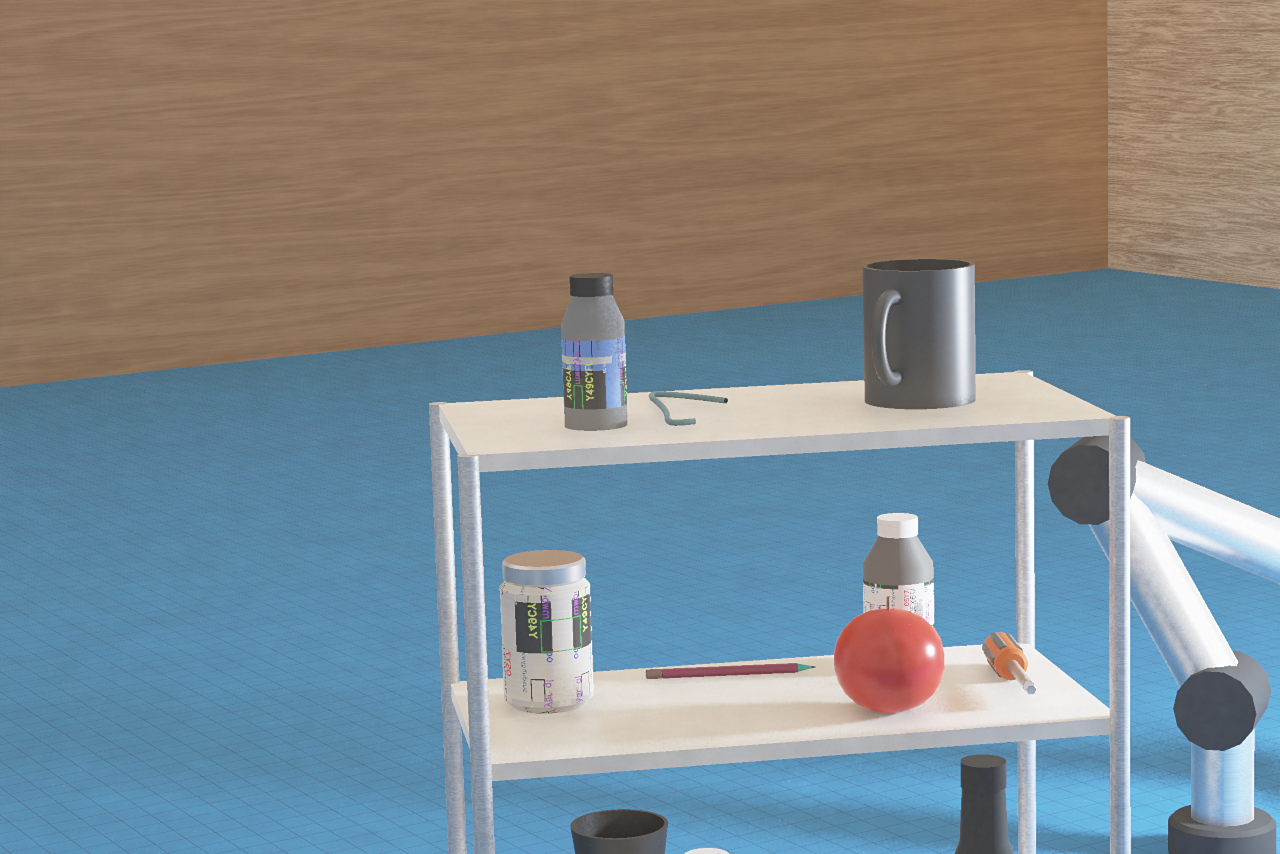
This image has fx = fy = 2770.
The direct distance between the screwdriver at (x=1008, y=659) and the mug at (x=919, y=333) works out to 0.9 ft.
Comparing the point at (x=56, y=567) with the mug at (x=919, y=333), the object at greater depth is the point at (x=56, y=567).
The point at (x=1191, y=716) lies at roughly 7.4 ft from the camera.
The camera sees the screwdriver at (x=1008, y=659) at a depth of 6.7 ft.
The point at (x=157, y=453) is more remote from the camera than the point at (x=1122, y=843) by 8.1 ft.
